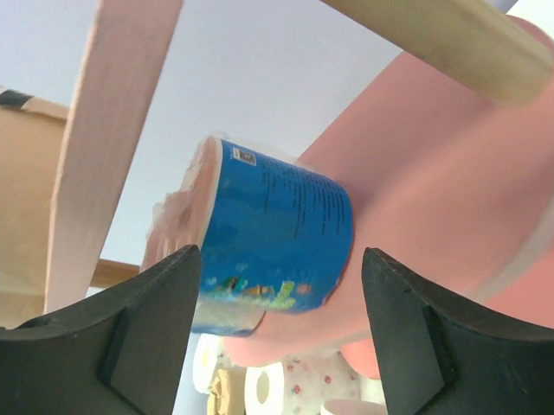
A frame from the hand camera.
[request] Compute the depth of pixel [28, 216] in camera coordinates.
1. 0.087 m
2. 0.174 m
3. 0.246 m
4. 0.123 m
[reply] 2
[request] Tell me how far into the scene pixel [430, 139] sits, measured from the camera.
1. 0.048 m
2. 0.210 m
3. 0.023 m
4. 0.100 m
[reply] 2
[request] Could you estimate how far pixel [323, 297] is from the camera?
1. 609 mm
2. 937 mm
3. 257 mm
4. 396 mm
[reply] 3
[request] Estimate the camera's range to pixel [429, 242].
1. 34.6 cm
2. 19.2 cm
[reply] 2
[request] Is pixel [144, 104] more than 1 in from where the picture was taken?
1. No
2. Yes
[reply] 2
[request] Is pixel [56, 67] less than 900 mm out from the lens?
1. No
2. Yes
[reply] 2
